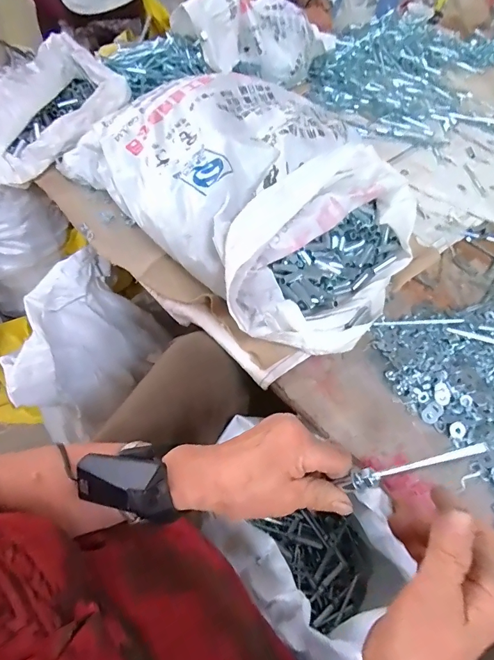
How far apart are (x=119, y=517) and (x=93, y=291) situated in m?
0.535

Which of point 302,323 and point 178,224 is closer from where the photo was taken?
point 302,323

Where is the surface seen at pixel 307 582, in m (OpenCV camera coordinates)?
(0.102, 0.424, 0.661)

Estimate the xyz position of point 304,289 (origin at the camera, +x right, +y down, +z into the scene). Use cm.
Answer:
(8.2, -5.7, 56.0)

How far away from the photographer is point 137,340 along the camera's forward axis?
78.0 centimetres

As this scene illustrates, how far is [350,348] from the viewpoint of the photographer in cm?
51.7

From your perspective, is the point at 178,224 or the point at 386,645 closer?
the point at 386,645

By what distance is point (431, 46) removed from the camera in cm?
143.6

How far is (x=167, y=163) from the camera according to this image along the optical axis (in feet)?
1.940

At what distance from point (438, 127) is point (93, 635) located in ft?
4.095

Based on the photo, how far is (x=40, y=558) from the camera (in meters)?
0.226

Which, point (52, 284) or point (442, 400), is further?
point (52, 284)

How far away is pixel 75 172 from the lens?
27.71 inches

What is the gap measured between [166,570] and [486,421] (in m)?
0.380

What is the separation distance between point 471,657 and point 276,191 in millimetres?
484

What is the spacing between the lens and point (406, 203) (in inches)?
24.26

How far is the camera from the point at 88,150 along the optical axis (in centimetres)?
68.7

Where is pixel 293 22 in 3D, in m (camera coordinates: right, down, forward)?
(0.118, -0.780, 0.996)

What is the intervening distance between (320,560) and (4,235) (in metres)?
0.936

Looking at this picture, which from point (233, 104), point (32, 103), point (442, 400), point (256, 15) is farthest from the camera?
point (256, 15)

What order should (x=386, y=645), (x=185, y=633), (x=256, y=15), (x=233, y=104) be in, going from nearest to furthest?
(x=386, y=645)
(x=185, y=633)
(x=233, y=104)
(x=256, y=15)

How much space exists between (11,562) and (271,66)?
44.74 inches

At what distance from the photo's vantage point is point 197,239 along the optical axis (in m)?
0.532
